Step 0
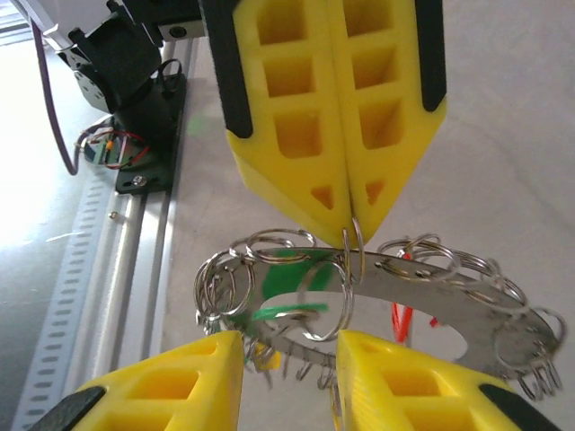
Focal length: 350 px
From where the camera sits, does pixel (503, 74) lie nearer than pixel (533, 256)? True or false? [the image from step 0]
False.
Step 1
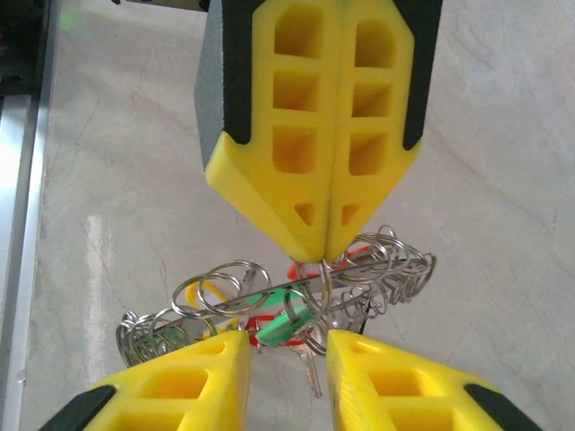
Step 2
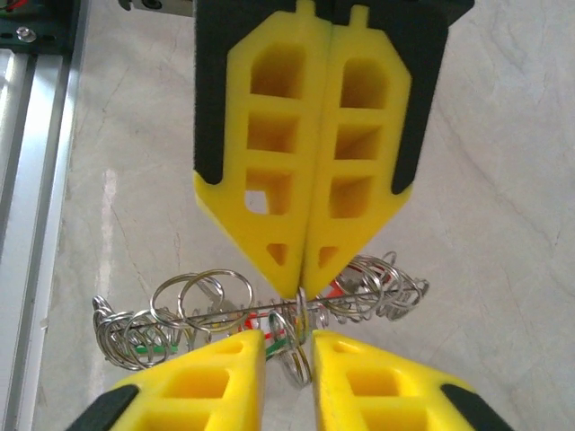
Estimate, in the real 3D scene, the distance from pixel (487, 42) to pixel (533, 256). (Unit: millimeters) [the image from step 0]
292
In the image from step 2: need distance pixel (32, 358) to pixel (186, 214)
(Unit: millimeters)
151
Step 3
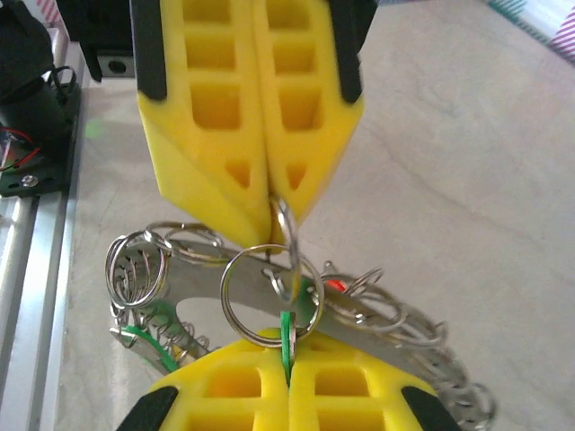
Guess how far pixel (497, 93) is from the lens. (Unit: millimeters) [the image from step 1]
388
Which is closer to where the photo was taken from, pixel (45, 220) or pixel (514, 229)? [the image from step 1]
pixel (45, 220)
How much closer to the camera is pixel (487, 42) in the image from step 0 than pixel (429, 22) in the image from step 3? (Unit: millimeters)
177
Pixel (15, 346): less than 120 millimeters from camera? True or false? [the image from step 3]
False.
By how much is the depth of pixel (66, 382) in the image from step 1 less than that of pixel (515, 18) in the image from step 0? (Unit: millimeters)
217
